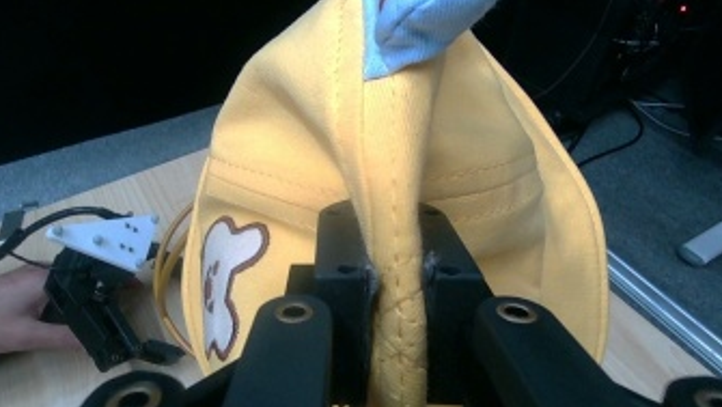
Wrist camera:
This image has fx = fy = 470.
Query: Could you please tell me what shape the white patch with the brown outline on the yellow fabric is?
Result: It is shaped like a bone, with rounded lobes at its ends.
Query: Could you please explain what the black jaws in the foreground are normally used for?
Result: They are normally used for gripping and holding objects.
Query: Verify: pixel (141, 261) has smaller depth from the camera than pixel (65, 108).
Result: Yes
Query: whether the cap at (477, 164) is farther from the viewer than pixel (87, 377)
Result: No
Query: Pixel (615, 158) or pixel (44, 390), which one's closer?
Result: Pixel (44, 390)
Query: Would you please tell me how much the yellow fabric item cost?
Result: I'm sorry, but I can't tell its price from the photo.
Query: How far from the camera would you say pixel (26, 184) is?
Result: 55.6 inches
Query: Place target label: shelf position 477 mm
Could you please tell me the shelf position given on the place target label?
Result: The shelf position given on the label is 477 mm.
